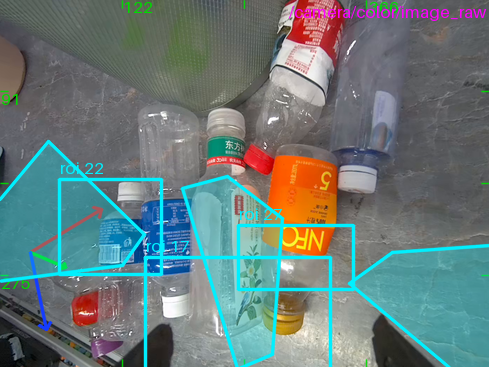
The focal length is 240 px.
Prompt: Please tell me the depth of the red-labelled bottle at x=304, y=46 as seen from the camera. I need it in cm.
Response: 20.5

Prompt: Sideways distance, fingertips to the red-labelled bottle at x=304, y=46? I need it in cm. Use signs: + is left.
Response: -3.1

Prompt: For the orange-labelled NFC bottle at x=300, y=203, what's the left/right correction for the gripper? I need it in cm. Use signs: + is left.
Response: -2.5

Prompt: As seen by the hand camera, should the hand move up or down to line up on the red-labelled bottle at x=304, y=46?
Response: up

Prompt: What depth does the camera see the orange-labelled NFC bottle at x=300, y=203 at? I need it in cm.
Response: 19.8

